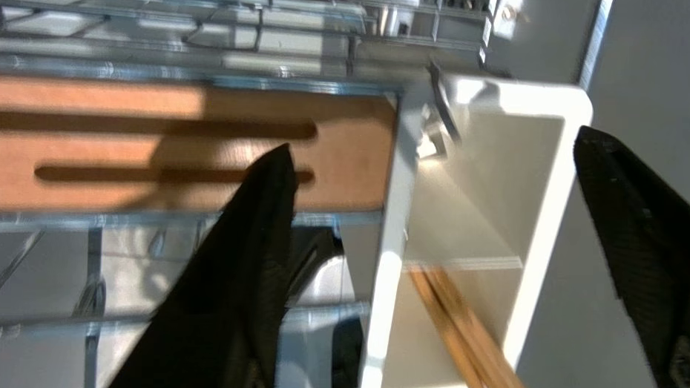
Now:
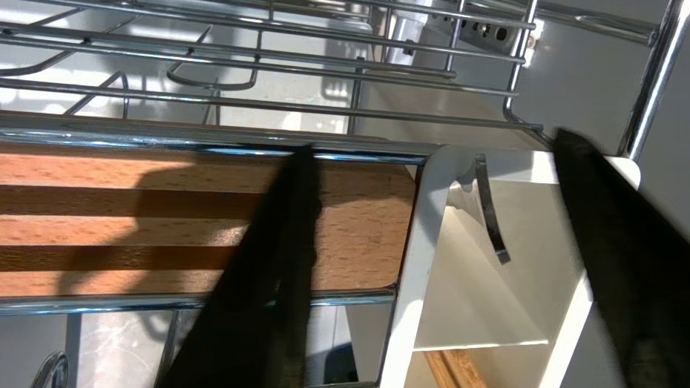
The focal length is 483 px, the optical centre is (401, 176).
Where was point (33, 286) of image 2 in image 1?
[86, 200]
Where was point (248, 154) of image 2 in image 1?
[254, 89]
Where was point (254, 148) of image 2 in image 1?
[258, 79]
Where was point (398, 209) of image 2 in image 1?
[381, 136]
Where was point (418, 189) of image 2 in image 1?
[398, 119]
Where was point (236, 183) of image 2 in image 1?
[245, 110]
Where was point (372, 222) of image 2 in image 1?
[359, 147]
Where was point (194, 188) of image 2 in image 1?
[211, 113]
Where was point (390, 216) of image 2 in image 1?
[374, 142]
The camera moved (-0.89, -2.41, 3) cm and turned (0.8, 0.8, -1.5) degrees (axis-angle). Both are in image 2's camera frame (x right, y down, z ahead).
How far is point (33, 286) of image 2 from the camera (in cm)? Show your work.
In image 1: (86, 200)
Lens distortion: small
With the camera's turn undone = (86, 200) rotated by (-0.8, -0.8, 1.5) degrees = (75, 199)
Parallax in y = 199 - 286 = -87 px
Pixels from centre = 199 - 176 = 23 px
Depth = (focal length * move down - pixels from centre * move ahead) / parallax = (483 * (-2.41) - 23 * 3) / (-87) = (-1164.03 - 69) / (-87) = -1233.03 / (-87) = 14.2 cm
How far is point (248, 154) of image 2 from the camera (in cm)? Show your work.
In image 1: (254, 89)
Lens distortion: small
With the camera's turn undone = (254, 89) rotated by (-0.8, -0.8, 1.5) degrees = (249, 92)
Parallax in y = 92 - 154 = -62 px
Pixels from centre = 92 - 176 = -84 px
Depth = (focal length * move down - pixels from centre * move ahead) / parallax = (483 * (-2.41) - (-84) * 3) / (-62) = (-1164.03 - (-252)) / (-62) = -912.03 / (-62) = 14.7 cm
